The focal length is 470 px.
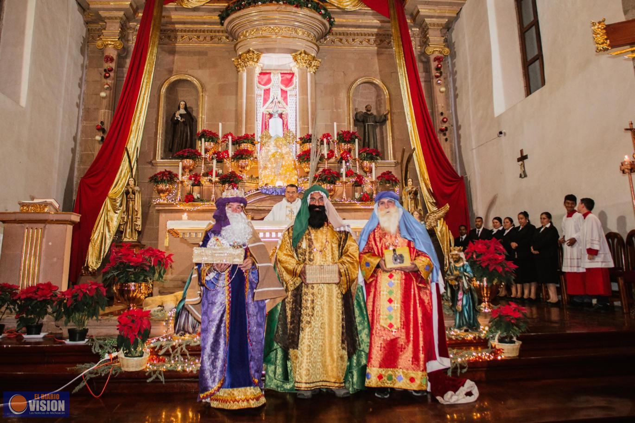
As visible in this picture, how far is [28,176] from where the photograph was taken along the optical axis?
27.4ft

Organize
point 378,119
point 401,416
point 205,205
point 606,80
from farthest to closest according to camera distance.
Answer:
point 378,119 > point 205,205 > point 606,80 > point 401,416

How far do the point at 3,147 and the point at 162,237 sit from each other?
117 inches

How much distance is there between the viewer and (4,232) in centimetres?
599

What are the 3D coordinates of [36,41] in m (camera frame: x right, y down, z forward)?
(-5.22, -3.17, 8.66)

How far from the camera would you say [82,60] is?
34.6 feet

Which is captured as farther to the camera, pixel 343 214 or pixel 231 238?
pixel 343 214

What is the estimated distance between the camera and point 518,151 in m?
8.84

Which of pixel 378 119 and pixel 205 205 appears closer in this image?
pixel 205 205

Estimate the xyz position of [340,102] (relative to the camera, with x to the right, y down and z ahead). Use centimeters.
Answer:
(56, -260, 1113)

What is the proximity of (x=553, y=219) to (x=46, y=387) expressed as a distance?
25.0 feet

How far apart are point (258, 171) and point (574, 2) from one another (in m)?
6.22

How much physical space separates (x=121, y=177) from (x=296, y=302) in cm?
640

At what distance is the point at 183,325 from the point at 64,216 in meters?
2.59

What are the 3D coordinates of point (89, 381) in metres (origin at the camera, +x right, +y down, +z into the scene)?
(-2.02, 1.50, 4.11)

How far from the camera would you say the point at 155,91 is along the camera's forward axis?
10.9 metres

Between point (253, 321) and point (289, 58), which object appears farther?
point (289, 58)

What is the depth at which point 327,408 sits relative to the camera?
3.53 metres

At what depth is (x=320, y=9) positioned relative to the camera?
34.1 feet

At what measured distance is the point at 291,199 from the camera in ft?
23.1

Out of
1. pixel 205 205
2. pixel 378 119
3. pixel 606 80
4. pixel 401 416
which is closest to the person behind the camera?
pixel 401 416

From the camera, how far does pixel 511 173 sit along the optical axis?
909 cm

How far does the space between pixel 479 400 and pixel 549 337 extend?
1571 mm
